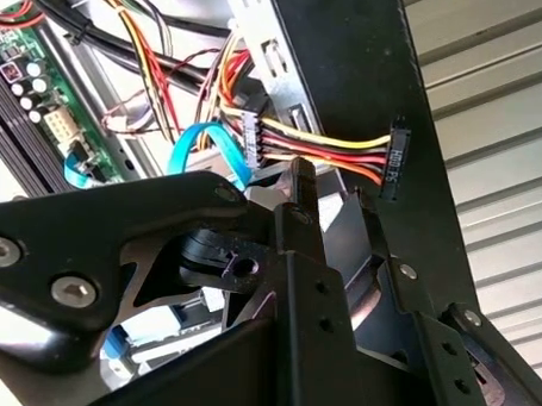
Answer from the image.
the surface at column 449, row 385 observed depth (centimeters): 8.1
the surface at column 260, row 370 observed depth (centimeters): 7.5
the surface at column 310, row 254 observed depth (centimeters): 11.0
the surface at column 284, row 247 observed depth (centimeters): 11.0
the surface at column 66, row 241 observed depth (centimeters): 8.0
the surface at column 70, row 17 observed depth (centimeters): 25.0
